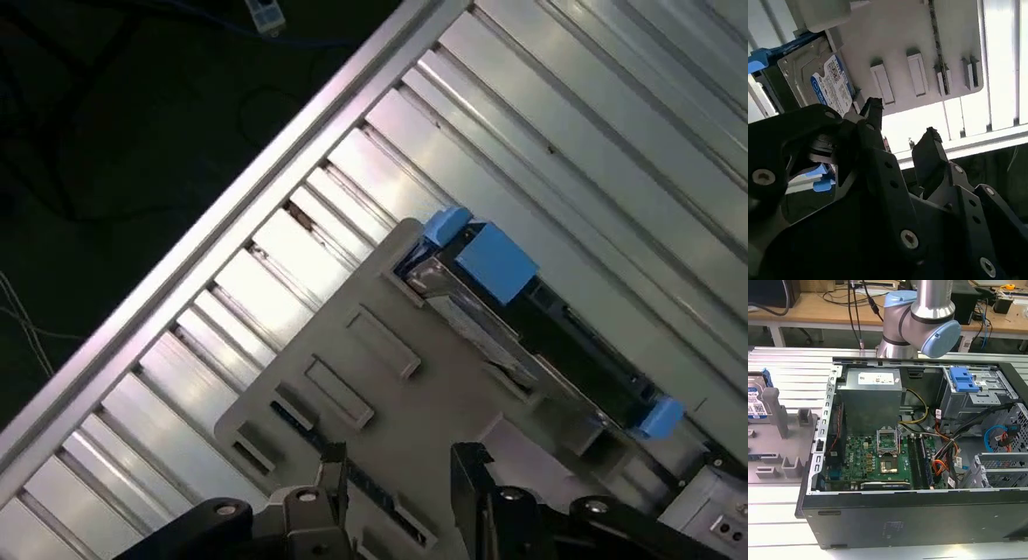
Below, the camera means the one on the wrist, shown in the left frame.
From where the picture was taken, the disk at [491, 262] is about 174 mm away.
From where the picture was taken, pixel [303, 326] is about 324 mm away.
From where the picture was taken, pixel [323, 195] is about 334 mm away.
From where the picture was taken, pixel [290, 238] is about 332 mm away.
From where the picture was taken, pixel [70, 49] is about 1123 mm away.
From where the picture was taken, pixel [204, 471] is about 327 mm away.
